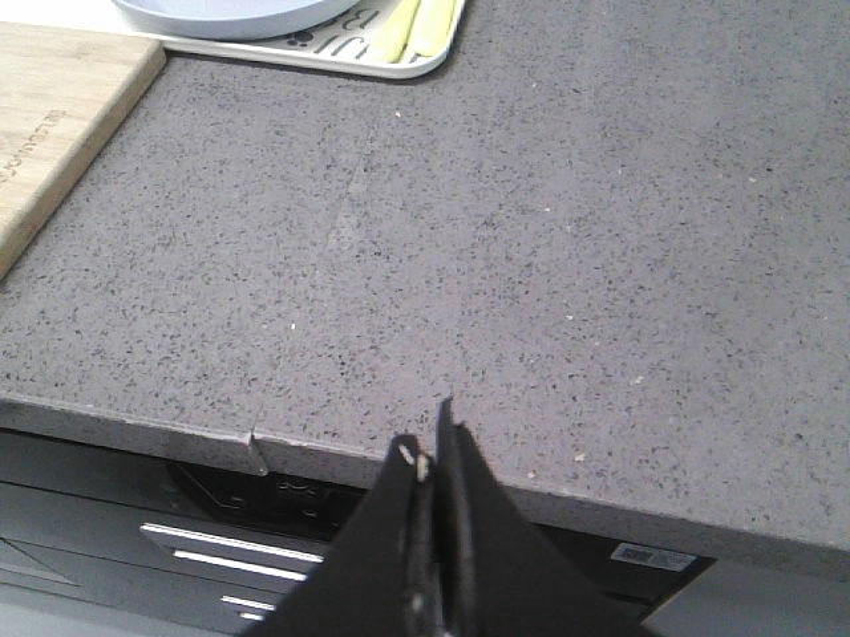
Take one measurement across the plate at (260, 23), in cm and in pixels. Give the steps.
Real size ≈ 13.2 cm
Edges: (132, 20), (326, 20)
Size in pixels = 326 - 132 = 194 px
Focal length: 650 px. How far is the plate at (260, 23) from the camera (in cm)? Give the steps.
Depth = focal length * real size / size in pixels = 650 * 13.2 / 194 = 44.2 cm
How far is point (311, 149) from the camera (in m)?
0.394
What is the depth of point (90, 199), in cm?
37.3
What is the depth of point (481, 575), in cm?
7.1
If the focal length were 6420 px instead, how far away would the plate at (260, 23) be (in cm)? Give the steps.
Depth = focal length * real size / size in pixels = 6420 * 13.2 / 194 = 436.8 cm
